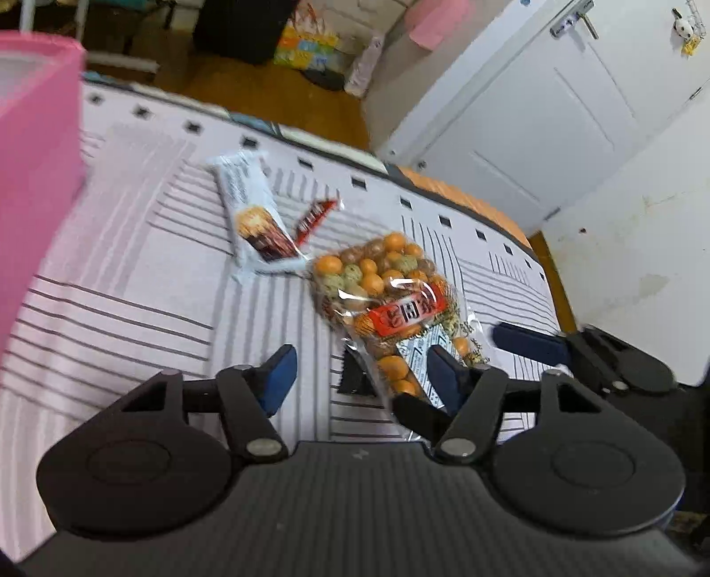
is the white snack bar at (253, 218) behind pixel (614, 305) depth-wise
no
Kindly provide the distance between the small red bar at (315, 220) and the white snack bar at (253, 218). (Unit: cm)
4.7 centimetres
Pixel (207, 112) and the white door at (532, 124): distance in cm?
118.3 centimetres
Figure out whether pixel (253, 127) or the small red bar at (315, 220) is nearer the camera.
the small red bar at (315, 220)
What's the camera's distance to pixel (207, 112) in cm?
26.4 centimetres
From where this photo was taken, how far away is the white door at (532, 124) in cm?
103.4 centimetres
